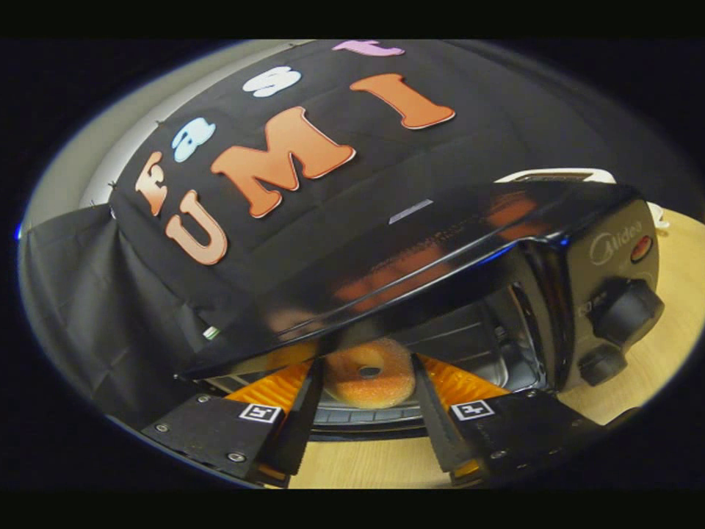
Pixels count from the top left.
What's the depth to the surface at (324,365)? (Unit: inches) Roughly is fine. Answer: Around 5 in.
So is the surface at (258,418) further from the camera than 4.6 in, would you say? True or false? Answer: False.
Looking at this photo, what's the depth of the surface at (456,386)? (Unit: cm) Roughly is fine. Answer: Around 9 cm.
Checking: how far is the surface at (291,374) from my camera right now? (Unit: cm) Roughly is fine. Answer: Around 12 cm.
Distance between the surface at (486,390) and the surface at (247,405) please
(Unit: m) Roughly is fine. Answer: Around 0.11 m.
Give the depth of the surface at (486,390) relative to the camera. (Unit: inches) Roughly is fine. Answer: Around 3 in.
